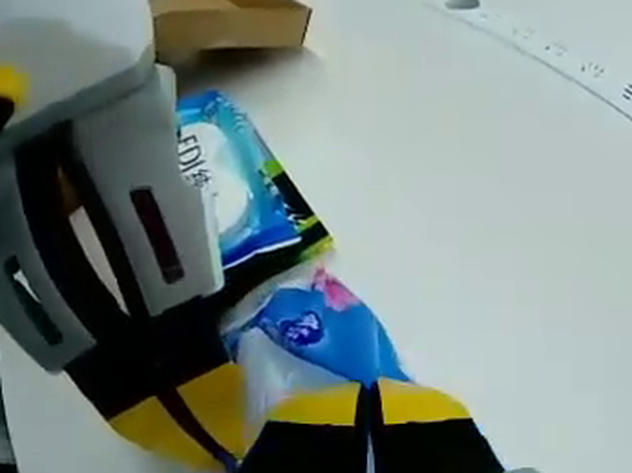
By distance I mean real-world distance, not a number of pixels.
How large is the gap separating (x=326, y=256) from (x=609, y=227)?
6.96 inches

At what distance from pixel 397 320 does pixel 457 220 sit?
0.233 ft

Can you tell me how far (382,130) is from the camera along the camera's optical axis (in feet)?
0.885

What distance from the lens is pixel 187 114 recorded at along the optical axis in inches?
10.88

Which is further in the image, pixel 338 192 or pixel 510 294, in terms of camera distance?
pixel 338 192

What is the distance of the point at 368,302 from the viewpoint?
206 mm

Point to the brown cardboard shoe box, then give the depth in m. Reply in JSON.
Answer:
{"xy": [220, 11], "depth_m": 0.262}

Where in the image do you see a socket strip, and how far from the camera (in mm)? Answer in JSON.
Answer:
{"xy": [550, 61], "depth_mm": 270}

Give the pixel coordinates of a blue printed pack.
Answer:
[220, 187]

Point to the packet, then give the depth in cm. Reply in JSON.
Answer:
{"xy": [313, 331], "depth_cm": 15.2}

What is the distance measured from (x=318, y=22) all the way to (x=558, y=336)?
384 mm

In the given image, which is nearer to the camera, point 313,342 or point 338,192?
point 313,342

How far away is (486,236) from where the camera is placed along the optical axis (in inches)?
8.13

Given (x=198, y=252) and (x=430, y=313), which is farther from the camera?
(x=430, y=313)

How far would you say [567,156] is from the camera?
218 mm

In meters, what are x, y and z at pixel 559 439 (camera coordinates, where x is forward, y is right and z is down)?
(0.140, 0.113, 0.102)

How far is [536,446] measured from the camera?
143mm

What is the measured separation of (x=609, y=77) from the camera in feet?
0.800

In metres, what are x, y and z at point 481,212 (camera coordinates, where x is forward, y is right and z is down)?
(0.215, 0.098, -0.014)

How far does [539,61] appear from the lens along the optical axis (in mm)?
272

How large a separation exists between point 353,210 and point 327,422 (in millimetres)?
167
